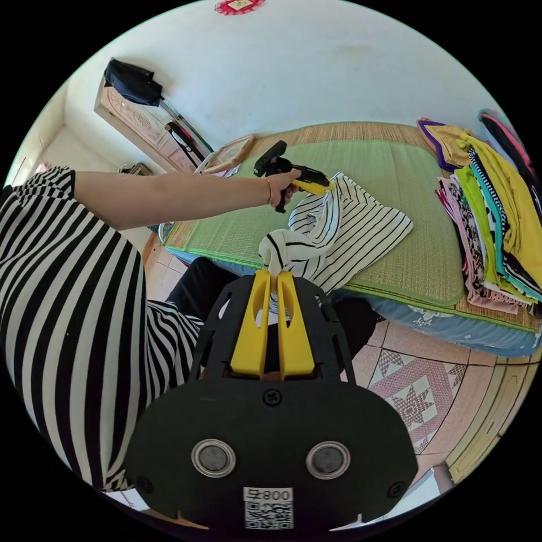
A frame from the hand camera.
**Compute the norm of the vector from the point at x=389, y=238 to the point at x=403, y=210.
A. 270 mm
B. 588 mm
C. 124 mm**
C.

**What's the z-distance of the point at x=403, y=210 from the camera?
A. 576 mm
B. 358 mm
C. 1493 mm
D. 928 mm**
B.

**What's farther from the viewpoint: the point at x=237, y=171 or the point at x=389, y=238?
A. the point at x=389, y=238
B. the point at x=237, y=171**
B.

**From the camera's point of view, how much farther is the point at x=224, y=166 than the point at x=356, y=186?
A. 238 mm
B. 122 mm
C. 464 mm**
C.

**Please estimate how far the point at x=356, y=186 lies from the point at x=237, y=171.
A. 342 mm
B. 731 mm**
B.

